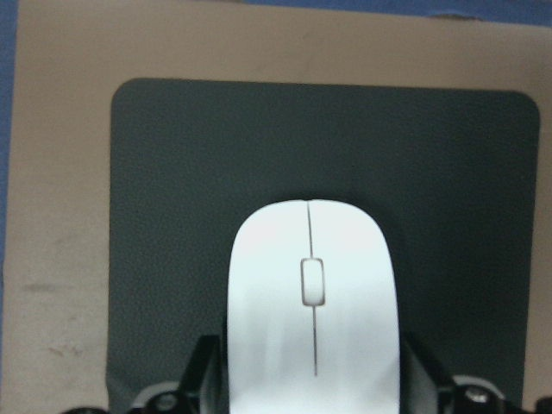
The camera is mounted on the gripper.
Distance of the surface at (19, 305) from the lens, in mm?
159 mm or so.
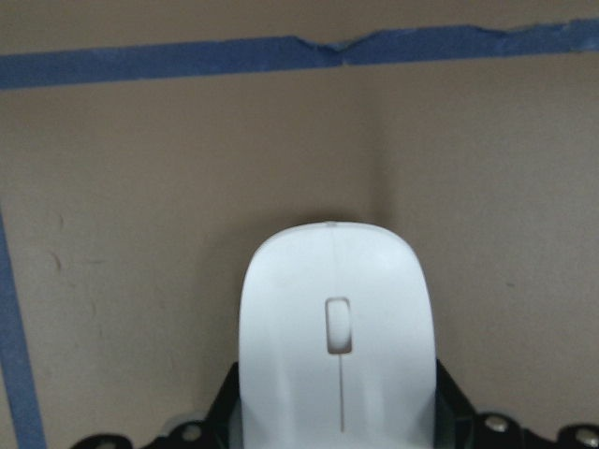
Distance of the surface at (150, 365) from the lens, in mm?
151 mm or so.
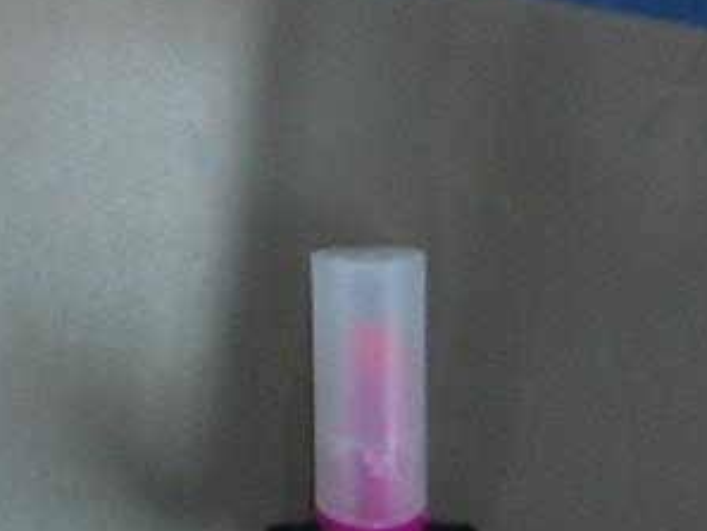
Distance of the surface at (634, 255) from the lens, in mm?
162 mm or so.
